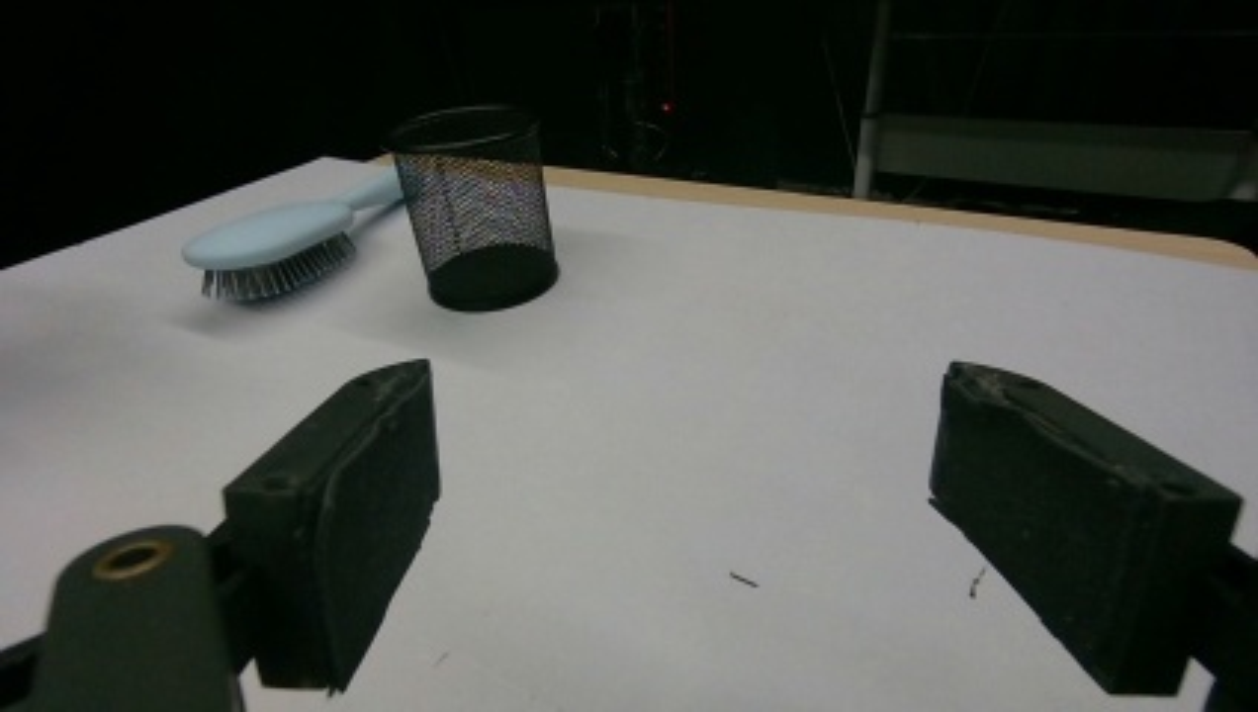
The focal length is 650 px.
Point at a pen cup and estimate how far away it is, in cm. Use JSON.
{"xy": [464, 149], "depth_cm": 32.9}
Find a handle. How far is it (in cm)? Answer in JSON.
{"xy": [378, 191], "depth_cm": 53.5}
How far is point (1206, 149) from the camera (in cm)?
133.3
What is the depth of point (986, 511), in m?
0.085
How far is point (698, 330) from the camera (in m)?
0.347
